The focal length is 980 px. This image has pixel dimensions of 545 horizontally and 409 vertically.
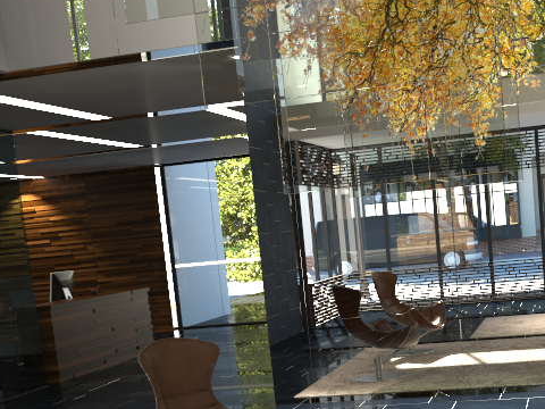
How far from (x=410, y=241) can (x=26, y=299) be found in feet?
17.9

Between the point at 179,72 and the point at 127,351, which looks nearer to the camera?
the point at 179,72

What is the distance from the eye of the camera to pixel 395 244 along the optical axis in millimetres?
6842

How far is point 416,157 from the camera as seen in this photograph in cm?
588

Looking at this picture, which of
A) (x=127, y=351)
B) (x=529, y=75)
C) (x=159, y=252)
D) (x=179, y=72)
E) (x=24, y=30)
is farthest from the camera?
(x=159, y=252)

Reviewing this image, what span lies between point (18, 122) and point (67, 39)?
3.08 metres

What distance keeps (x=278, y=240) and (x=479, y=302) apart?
1502 mm

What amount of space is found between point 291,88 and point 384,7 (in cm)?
72

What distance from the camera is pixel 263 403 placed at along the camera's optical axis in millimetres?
8317

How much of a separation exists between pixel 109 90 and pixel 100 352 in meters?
4.39

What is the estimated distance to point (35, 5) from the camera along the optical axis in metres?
7.64

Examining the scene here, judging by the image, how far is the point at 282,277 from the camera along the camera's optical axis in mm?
7085

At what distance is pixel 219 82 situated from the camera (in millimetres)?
6244

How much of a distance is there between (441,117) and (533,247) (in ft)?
4.31

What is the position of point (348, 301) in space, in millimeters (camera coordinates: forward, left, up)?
(6941, -537, -690)

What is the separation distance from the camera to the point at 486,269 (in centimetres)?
665

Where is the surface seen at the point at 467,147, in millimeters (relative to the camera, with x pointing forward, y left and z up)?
(5794, -1141, 327)

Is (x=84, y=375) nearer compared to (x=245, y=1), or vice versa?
(x=245, y=1)

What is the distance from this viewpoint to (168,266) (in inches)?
668

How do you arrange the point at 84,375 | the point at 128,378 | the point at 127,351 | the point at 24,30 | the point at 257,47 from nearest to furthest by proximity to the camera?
1. the point at 257,47
2. the point at 24,30
3. the point at 128,378
4. the point at 84,375
5. the point at 127,351

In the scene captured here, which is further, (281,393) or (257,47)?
(281,393)

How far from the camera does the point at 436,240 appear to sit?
22.2 feet

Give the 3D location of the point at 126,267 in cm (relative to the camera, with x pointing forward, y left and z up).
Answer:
(1705, 249, -111)
